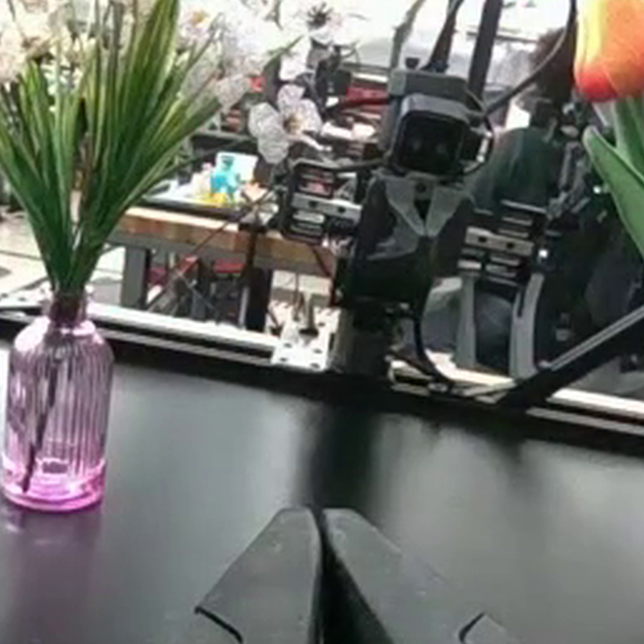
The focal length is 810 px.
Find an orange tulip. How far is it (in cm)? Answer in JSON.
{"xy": [627, 61], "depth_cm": 25.5}
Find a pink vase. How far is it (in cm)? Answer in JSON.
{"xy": [58, 379], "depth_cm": 46.0}
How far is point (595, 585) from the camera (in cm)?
48.7
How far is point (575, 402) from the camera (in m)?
0.78
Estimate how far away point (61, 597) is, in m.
0.40
